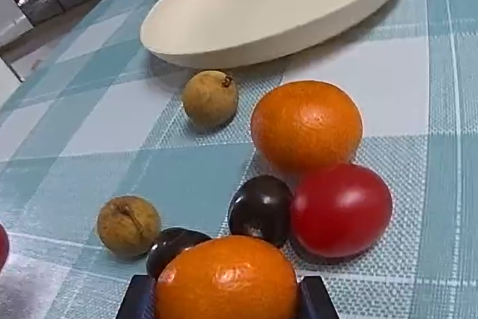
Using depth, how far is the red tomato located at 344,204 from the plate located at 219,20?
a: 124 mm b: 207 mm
b
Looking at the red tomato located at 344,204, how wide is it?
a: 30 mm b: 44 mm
a
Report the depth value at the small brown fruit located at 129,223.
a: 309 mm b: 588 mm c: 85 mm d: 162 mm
d
